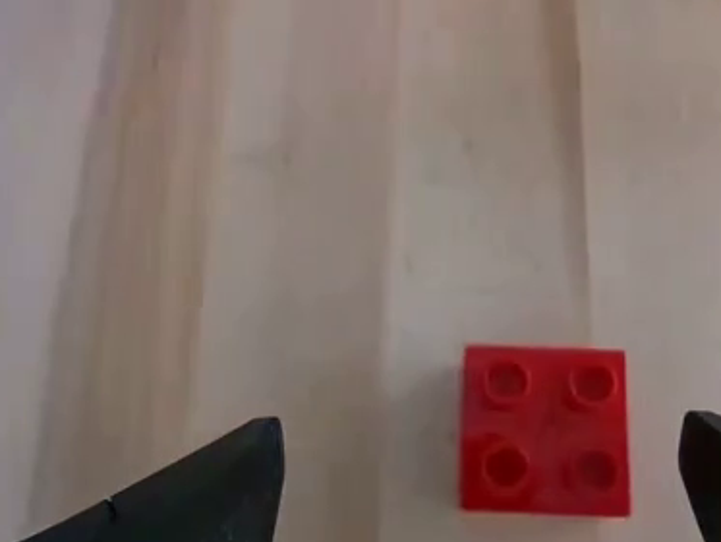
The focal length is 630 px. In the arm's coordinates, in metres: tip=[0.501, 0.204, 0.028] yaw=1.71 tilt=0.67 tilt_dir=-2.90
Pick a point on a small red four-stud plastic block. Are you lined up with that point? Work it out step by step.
Small red four-stud plastic block: at (546, 450)
Going straight down, the gripper lands at: (497, 457)
Error right in the picture ~ 0.009 m
Error up in the picture ~ 0.002 m
Picture right, in the arm's axes = (cos(yaw), sin(yaw)) = (cos(1.71), sin(1.71)) = (-0.139, 0.990)
Picture up, in the arm's axes = (-sin(yaw), cos(yaw)) = (-0.990, -0.139)
Move = error right * picture right + error up * picture up = 0.009 * (-0.139, 0.990) + 0.002 * (-0.990, -0.139) = (-0.003, 0.009) m
Goal = tip + move = (0.501, 0.204) + (-0.003, 0.009) = (0.498, 0.213) m
Distance to move = sqrt((-0.003)**2 + 0.009**2) = 0.009 m
Lined up (within 0.02 m)? 0.009 < 0.02, so yes
